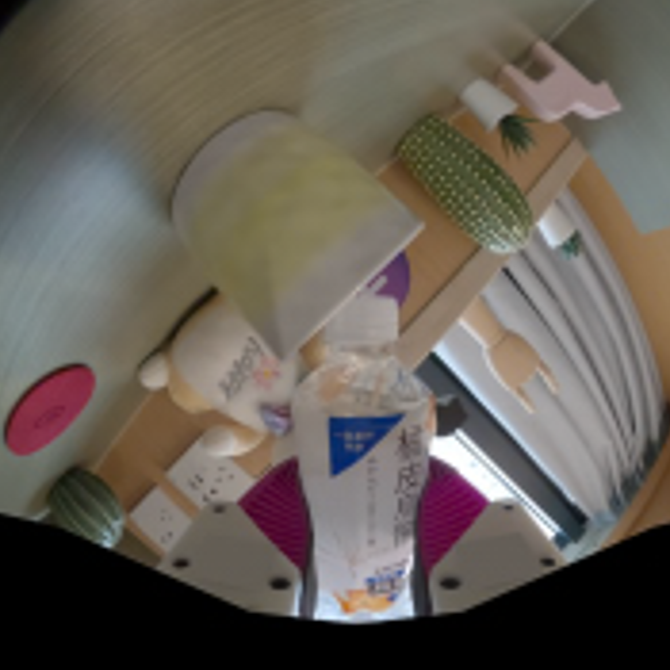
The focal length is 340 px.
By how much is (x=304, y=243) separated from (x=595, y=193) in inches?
40.03

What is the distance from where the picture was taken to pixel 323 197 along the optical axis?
11.2cm

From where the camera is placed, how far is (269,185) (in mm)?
110

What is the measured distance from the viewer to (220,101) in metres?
0.090

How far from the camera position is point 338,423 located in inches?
4.09

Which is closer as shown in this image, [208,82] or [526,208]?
[208,82]

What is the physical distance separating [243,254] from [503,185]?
30.8cm

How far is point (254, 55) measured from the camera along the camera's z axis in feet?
0.258

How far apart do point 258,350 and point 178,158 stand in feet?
0.598

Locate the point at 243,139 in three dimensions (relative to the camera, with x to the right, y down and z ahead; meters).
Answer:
(-0.037, -0.075, 0.111)

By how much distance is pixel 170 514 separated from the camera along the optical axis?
0.359 meters

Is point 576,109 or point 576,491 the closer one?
point 576,109

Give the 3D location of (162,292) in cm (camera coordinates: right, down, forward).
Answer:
(-10.9, -2.5, 19.0)

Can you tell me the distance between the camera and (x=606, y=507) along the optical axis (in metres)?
0.855

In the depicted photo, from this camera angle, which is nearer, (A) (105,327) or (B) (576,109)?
(A) (105,327)

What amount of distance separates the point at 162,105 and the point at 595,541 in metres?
1.840

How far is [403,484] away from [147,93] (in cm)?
14.7

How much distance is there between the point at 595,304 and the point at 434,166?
697 millimetres

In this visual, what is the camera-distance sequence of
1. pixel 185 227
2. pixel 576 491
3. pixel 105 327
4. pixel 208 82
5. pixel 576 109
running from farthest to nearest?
1. pixel 576 491
2. pixel 576 109
3. pixel 105 327
4. pixel 185 227
5. pixel 208 82

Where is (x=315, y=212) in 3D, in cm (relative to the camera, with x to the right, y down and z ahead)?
(-0.7, -4.2, 11.1)

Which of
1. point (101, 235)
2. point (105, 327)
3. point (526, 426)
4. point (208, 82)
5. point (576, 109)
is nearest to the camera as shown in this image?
point (208, 82)

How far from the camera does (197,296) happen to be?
25.3 cm

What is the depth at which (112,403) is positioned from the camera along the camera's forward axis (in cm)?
26.1
